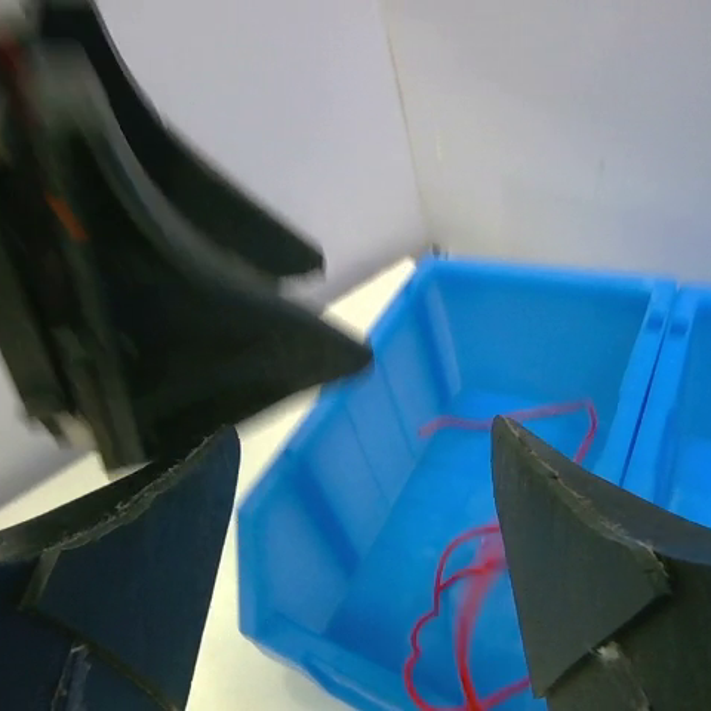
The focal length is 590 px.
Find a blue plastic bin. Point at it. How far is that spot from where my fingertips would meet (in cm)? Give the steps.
Where the fingertips would meet: pixel (363, 435), depth ≈ 14.9 cm
Blue plastic bin: pixel (348, 522), depth ≈ 32.9 cm
Forward = object depth − fingertip depth = 32.9 − 14.9 = 18.0 cm
Right of the fingertips ≈ -1.4 cm
Down from the fingertips ≈ 7.2 cm
Distance = √(forward² + right² + down²) = √(18.0² + (-1.4)² + 7.2²) = 19.4 cm
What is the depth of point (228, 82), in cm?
43.6
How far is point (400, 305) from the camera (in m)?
0.348
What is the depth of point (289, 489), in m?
0.279
